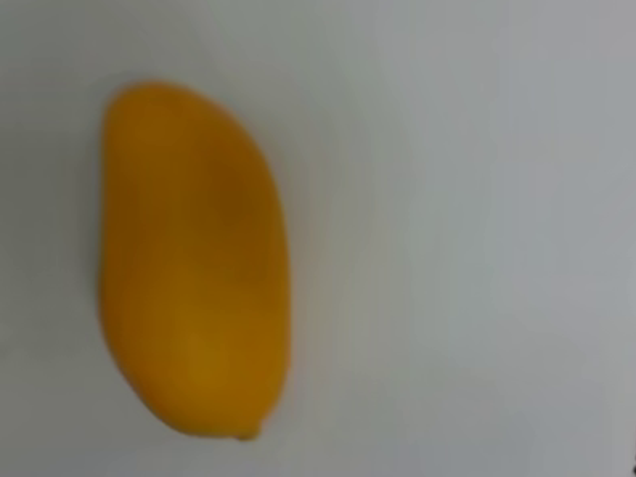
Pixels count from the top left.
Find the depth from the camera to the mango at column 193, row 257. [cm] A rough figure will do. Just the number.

32

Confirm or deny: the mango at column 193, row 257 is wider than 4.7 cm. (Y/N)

Y

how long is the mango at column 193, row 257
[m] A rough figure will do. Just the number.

0.12

